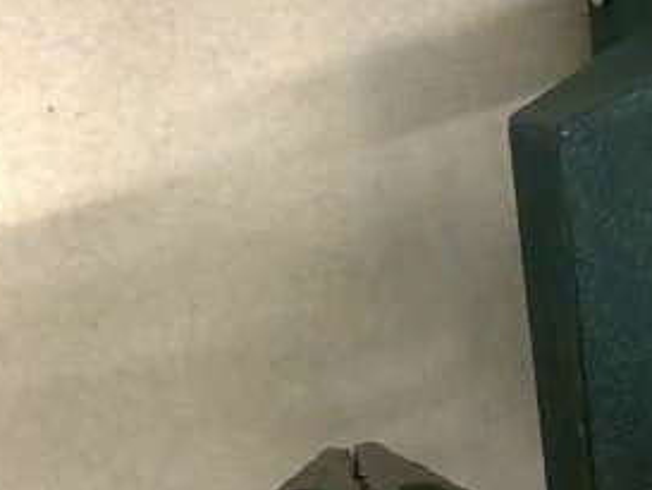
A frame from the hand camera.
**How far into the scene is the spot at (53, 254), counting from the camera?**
8.6 inches

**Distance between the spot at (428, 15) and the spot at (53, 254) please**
3.7 inches

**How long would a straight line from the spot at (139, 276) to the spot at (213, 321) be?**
0.7 inches

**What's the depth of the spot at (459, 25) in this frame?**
8.8 inches

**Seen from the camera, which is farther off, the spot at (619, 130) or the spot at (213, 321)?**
the spot at (213, 321)

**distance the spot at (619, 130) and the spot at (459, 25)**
3.6 inches

